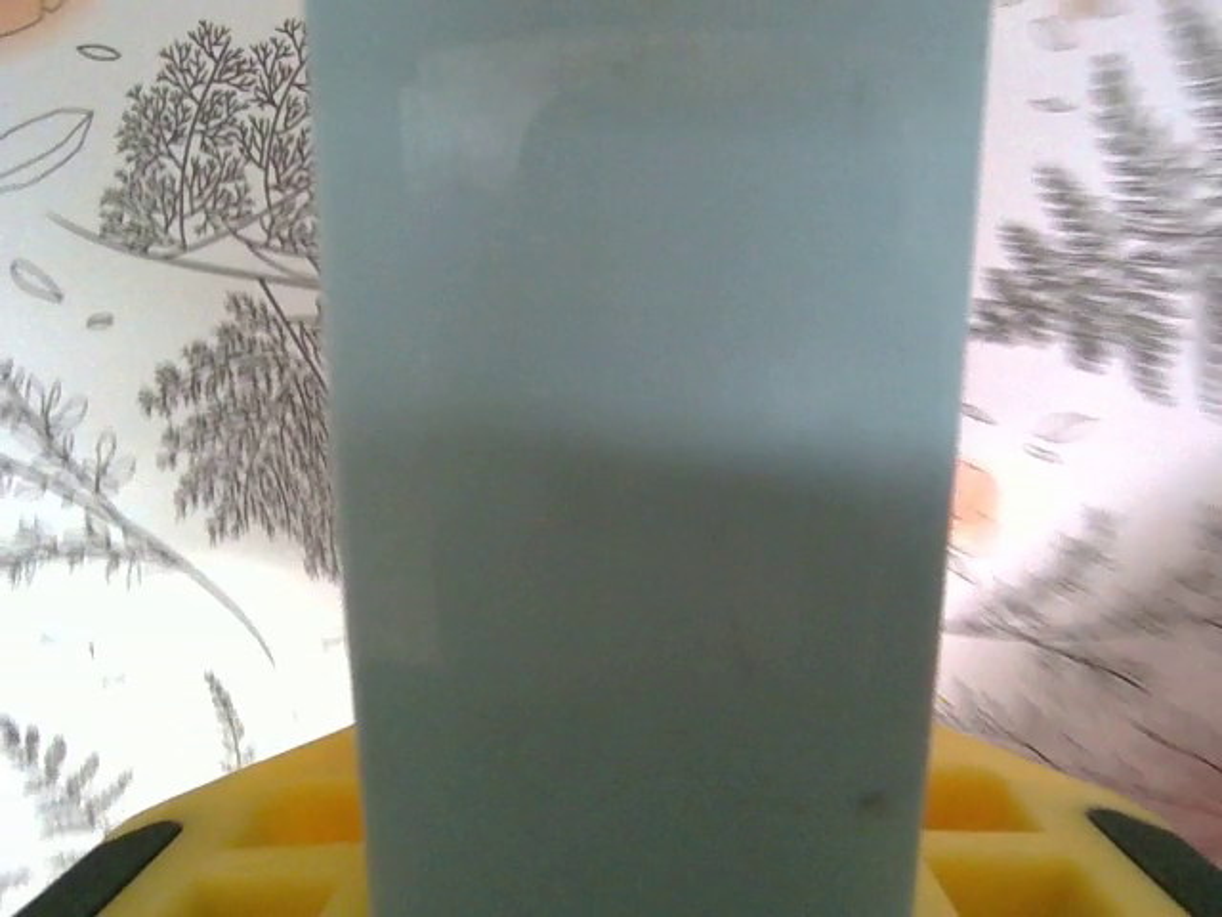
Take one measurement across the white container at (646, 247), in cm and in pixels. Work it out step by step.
Physical span ≈ 4.2 cm
Opposite edges: (338, 458), (951, 458)
Span in pixels = 951 - 338 = 613 px
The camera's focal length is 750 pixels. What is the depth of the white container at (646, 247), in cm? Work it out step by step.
Distance = focal length × physical span / span in pixels = 750 × 4.2 / 613 = 5.1 cm
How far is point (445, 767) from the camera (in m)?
0.051
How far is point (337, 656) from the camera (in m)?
0.126
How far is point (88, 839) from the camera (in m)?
0.125
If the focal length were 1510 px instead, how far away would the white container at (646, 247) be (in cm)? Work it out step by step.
Distance = focal length × physical span / span in pixels = 1510 × 4.2 / 613 = 10.3 cm
